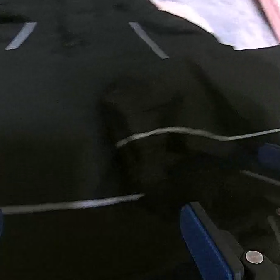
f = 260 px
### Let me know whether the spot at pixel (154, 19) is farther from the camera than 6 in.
yep

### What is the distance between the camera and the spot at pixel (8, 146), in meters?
0.174 m

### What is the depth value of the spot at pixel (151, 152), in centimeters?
21.4 cm

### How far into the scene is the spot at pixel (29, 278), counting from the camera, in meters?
0.148 m

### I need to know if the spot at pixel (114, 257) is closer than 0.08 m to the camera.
nope

